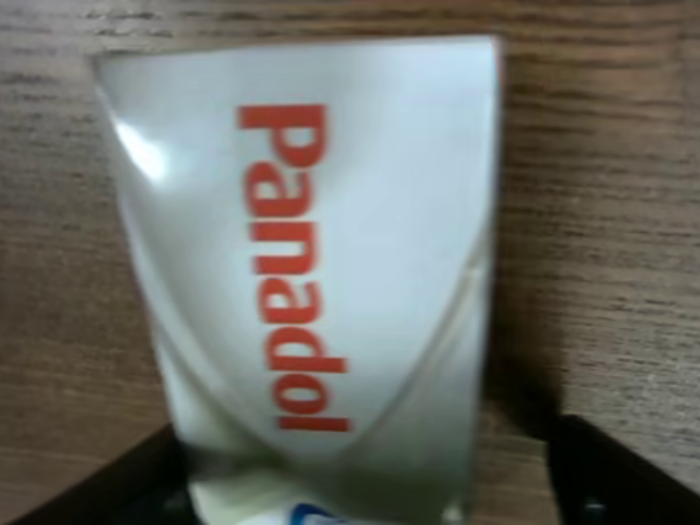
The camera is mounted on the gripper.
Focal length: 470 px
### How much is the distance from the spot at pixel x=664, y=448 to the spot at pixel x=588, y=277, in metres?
0.045 metres.

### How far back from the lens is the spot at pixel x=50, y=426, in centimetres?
12.6 centimetres.

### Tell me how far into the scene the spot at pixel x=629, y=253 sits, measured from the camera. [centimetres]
8.2 centimetres.

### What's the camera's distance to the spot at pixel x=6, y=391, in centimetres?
12.4 centimetres.

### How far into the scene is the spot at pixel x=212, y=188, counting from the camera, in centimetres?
6.3 centimetres.

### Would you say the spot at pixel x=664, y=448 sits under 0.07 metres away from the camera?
Nope.

